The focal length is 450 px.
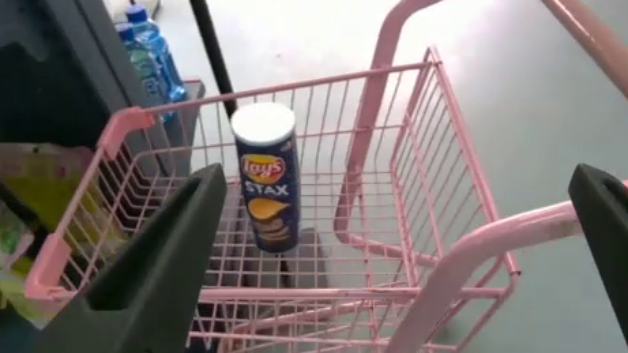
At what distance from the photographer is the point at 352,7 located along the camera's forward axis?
2.552 meters

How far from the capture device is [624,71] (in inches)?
12.85

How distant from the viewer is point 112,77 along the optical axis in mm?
662

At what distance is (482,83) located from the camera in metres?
1.828

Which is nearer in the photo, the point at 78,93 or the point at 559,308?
the point at 78,93

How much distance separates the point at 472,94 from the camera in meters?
1.789

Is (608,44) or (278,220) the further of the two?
(278,220)

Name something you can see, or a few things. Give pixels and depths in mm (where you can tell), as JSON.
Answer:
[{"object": "blue can", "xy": [266, 175], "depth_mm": 502}, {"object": "cart", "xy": [378, 277]}]

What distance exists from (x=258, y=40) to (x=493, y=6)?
123.7 centimetres

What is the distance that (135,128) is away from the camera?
0.647 m

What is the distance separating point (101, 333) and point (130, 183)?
636 mm

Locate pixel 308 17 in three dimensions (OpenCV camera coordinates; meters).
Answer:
(-0.022, -0.885, 2.532)

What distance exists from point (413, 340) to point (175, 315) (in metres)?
0.330

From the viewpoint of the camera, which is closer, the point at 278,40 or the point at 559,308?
the point at 559,308

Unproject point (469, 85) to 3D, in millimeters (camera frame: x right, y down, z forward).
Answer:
(654, -384, 1832)

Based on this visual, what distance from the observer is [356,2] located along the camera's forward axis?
2.586 meters

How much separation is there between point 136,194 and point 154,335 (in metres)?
0.635

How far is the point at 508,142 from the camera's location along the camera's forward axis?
1584 millimetres
